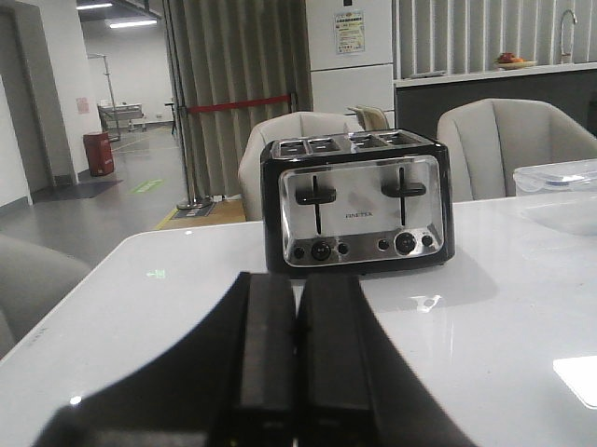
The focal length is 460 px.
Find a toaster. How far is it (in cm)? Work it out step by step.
Location: (357, 202)
Edge pixels: (263, 209), (449, 196)
Apparent size = sqrt((449 - 263)^2 + (209 - 196)^2) = 186 px
Physical size: about 24.4 cm
Depth = focal length * physical size / apparent size = 460 * 24.4 / 186 = 60.3 cm
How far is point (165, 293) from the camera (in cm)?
62.8
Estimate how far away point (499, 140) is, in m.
1.38
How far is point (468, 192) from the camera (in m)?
1.32
